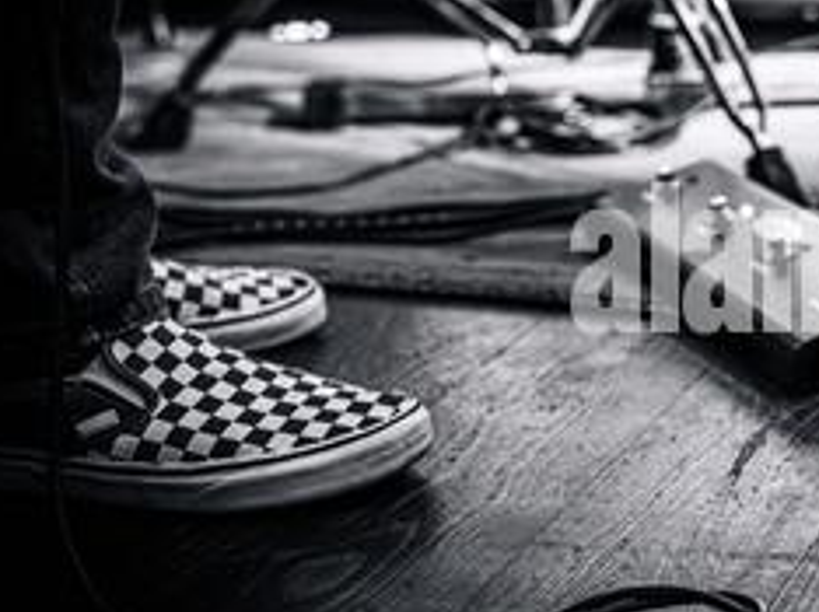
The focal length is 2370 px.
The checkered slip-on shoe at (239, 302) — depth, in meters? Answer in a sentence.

Along the camera's viewing axis, the checkered slip-on shoe at (239, 302) is 2.41 m out.

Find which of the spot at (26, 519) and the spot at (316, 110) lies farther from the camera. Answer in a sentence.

Of the pair the spot at (26, 519) and the spot at (316, 110), the one farther out is the spot at (316, 110).

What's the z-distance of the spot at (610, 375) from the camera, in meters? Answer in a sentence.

From the look of it, the spot at (610, 375) is 2.35 m from the camera.

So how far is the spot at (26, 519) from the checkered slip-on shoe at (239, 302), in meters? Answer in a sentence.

As the crow flies, the spot at (26, 519) to the checkered slip-on shoe at (239, 302) is 0.41 m.

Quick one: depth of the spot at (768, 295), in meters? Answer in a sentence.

In this image, the depth of the spot at (768, 295) is roughly 2.36 m.

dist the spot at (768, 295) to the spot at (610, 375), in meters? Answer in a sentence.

In the real scene, the spot at (768, 295) and the spot at (610, 375) are separated by 0.18 m, point to point.

